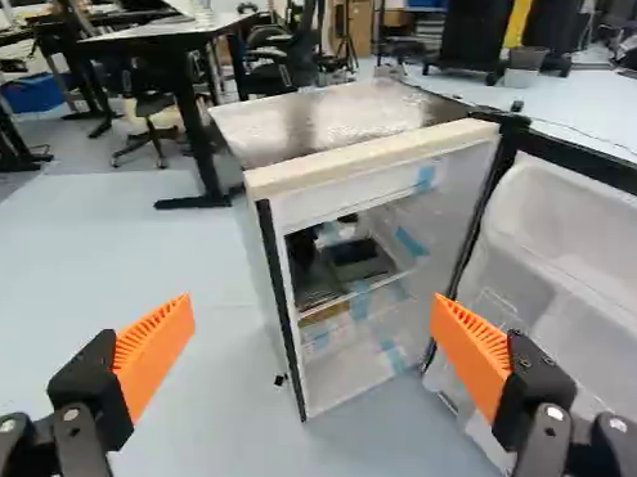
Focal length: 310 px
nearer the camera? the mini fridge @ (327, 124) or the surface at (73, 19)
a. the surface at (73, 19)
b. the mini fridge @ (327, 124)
b
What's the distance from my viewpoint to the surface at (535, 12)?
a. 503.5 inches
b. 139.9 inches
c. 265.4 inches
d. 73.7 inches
b
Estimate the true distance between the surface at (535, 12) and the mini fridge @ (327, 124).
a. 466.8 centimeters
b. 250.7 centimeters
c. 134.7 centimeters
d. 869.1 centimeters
a
